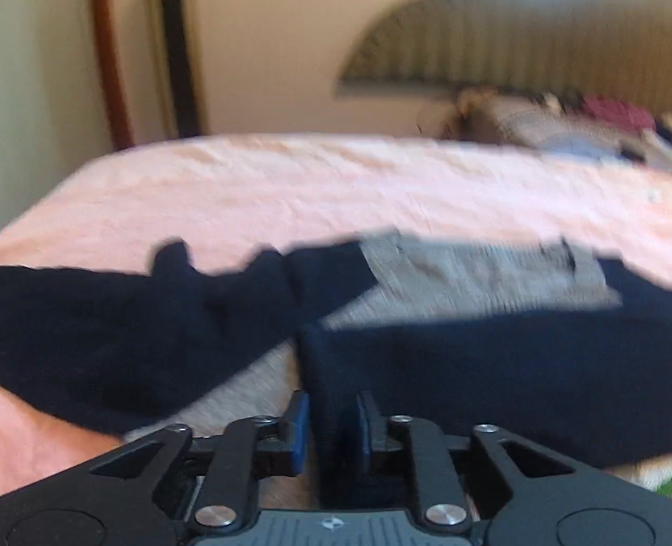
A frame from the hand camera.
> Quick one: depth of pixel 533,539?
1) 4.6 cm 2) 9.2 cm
1
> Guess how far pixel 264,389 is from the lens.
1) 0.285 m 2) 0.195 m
2
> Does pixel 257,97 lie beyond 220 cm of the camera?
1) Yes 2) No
2
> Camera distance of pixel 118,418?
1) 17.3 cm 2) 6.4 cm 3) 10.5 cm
1
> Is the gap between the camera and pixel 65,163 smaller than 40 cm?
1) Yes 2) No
2
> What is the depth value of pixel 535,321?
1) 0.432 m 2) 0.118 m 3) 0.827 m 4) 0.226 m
4
